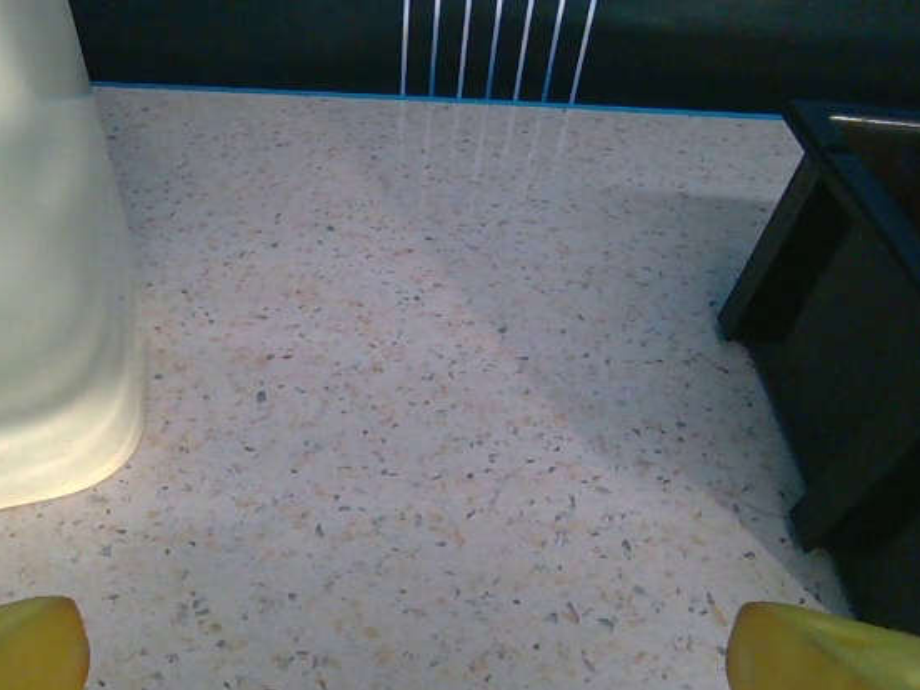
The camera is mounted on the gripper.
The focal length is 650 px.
(1) Distance the end effector must still advance to come level with the flanking black bin at pixel (825, 307)? Measure in centimetres.
Solution: 12.4
(2) What translation, sideways and vertical only, points the jaws at the flanking black bin at pixel (825, 307)? Measure in centimetres. Use signs: + is left and up.
Solution: (-12.9, +0.8)
